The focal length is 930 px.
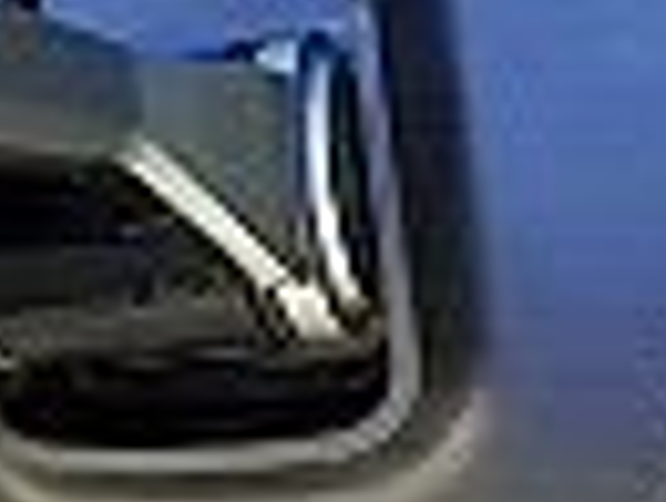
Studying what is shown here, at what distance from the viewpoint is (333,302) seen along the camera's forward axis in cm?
35.1

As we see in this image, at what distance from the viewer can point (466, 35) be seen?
394 mm

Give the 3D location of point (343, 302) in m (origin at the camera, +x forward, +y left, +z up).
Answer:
(0.353, -0.003, -0.019)

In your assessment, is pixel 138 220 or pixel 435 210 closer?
pixel 138 220

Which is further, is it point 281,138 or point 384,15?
point 384,15

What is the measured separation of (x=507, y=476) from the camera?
39.1 cm

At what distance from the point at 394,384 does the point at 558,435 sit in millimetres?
70

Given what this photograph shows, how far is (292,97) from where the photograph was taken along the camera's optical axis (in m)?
0.339

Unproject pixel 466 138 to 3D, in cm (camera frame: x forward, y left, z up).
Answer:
(39.2, -5.5, 4.7)

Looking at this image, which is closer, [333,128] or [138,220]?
[138,220]

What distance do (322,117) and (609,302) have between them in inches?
5.46

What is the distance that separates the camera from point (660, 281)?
37.9 centimetres

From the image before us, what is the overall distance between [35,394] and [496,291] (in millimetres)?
224

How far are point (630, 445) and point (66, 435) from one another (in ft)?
0.804

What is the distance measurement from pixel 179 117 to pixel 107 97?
0.118 feet

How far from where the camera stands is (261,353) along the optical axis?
0.391m

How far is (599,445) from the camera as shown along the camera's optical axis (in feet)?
1.259

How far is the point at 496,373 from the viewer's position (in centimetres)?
39.0

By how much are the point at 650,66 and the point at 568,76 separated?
0.032m

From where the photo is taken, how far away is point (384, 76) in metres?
0.397

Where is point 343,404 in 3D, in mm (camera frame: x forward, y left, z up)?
(396, -4, -65)
